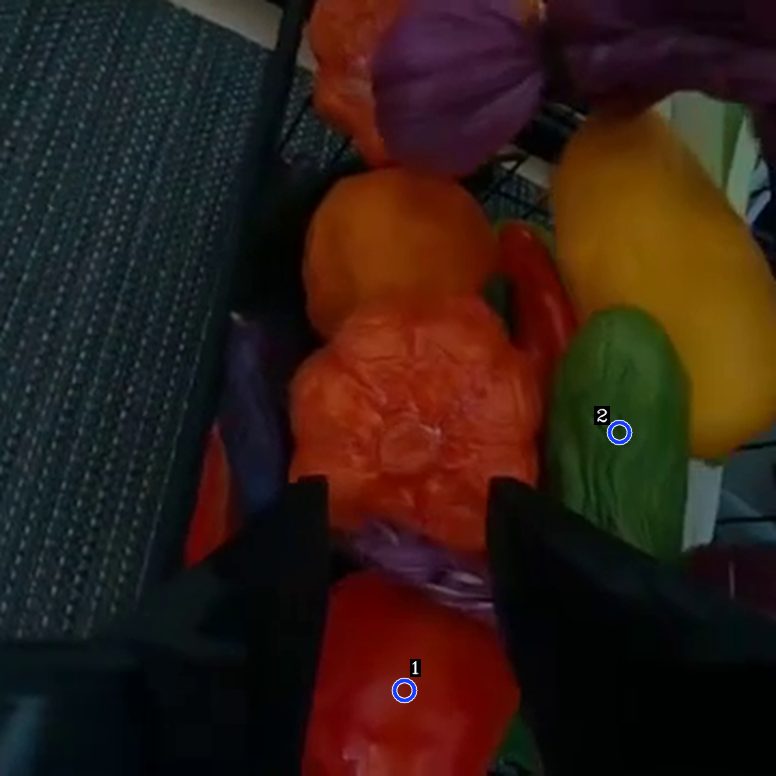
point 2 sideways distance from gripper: right by 6 cm
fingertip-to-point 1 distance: 7 cm
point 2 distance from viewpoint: 17 cm
